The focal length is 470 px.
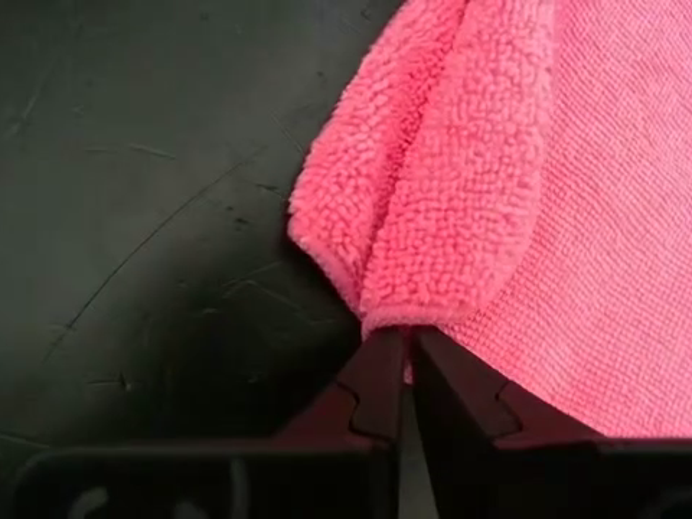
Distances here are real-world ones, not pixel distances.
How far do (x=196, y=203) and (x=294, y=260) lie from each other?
0.03m

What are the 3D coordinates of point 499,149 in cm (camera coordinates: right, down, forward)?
(3.5, -2.5, 10.7)

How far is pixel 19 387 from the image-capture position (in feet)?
0.31

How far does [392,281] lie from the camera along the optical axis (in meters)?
0.10

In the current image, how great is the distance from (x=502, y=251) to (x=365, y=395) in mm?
54

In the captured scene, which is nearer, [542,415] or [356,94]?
[542,415]

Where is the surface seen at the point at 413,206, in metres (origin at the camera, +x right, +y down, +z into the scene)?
(0.015, -0.012, 0.107)

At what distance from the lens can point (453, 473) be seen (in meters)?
0.07

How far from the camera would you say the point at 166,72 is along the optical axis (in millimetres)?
109

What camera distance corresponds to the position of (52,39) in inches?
4.04

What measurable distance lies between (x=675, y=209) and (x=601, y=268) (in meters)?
0.03

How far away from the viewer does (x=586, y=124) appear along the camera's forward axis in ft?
0.41

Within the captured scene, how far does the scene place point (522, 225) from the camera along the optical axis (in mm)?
107

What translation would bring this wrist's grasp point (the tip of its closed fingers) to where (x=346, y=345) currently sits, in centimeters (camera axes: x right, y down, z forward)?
(-1.4, 0.1, 0.8)

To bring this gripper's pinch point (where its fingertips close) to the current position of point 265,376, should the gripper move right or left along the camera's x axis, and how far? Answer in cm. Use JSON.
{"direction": "left", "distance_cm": 3.3}

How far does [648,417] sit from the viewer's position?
12.7 cm

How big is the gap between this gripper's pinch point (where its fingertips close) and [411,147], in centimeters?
4.7

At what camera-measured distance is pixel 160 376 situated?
0.10 meters

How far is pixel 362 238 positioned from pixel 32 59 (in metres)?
0.08

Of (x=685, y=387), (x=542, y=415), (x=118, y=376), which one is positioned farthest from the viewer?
(x=685, y=387)

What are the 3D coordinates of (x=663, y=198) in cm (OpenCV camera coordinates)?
(9.3, -1.8, 13.2)

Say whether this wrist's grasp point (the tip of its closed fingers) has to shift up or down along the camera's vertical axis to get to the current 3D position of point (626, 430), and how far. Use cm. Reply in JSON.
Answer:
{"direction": "down", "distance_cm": 2.7}

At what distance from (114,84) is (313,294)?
0.214 feet

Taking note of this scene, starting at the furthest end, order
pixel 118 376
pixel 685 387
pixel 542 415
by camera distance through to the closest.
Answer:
pixel 685 387 > pixel 118 376 > pixel 542 415

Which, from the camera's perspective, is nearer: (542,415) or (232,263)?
(542,415)

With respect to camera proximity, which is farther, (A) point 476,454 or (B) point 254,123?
(B) point 254,123

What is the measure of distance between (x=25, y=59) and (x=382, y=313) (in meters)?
0.09
